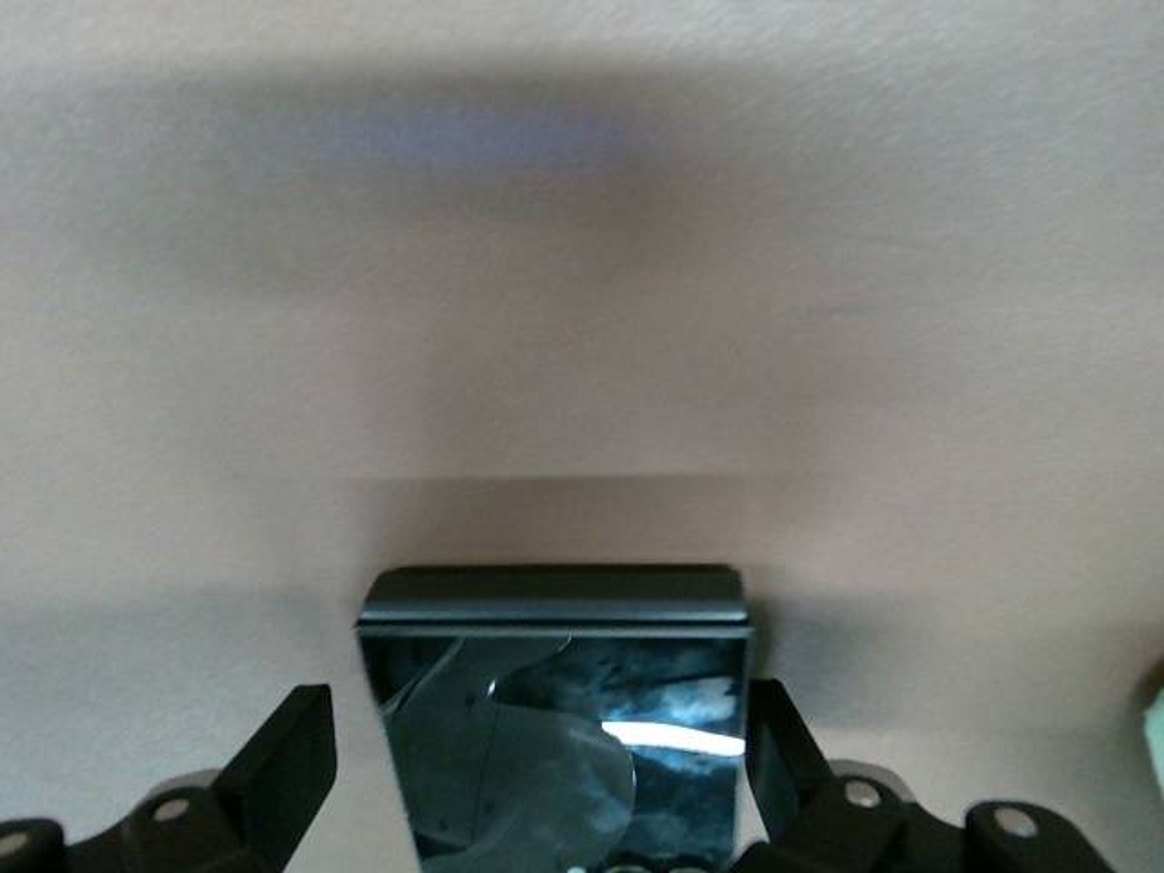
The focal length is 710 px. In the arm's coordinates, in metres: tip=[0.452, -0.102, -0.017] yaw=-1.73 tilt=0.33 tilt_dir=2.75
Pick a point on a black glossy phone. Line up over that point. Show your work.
Black glossy phone: pixel (555, 728)
Going straight down, the gripper lands at: (540, 695)
Gap right in the picture ≈ 0.007 m
Gap up in the picture ≈ 0.015 m, ignoring height (the point only appears below the landing spot because of the viewpoint)
Picture right, in the arm's axes = (cos(yaw), sin(yaw)) = (cos(-1.73), sin(-1.73)) = (-0.159, -0.987)
Picture up, in the arm's axes = (-sin(yaw), cos(yaw)) = (0.987, -0.159)
Move = gap right · picture right + gap up · picture up = 0.007 · (-0.159, -0.987) + 0.015 · (0.987, -0.159) = (0.014, -0.009) m
New position = tip + move = (0.452, -0.102) + (0.014, -0.009) = (0.466, -0.111) m
Length of the move = √(0.014² + (-0.009)²) = 0.017 m
Lined up before moving (within 0.02 m)? 0.017 < 0.02, so yes
